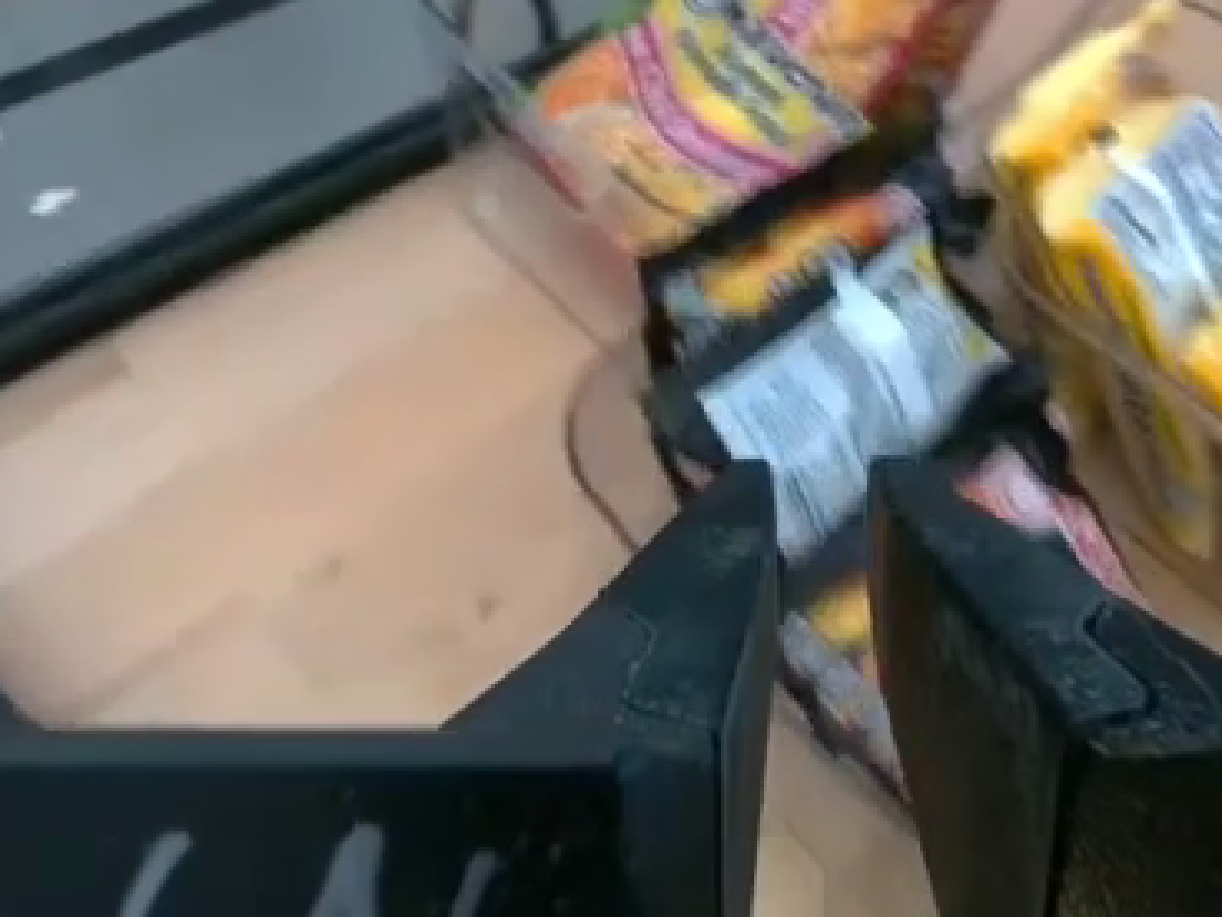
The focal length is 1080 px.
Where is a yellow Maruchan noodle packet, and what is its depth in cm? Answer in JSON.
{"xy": [689, 117], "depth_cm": 41.6}
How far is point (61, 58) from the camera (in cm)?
157.9
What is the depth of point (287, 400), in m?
0.376
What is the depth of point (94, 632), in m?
0.319
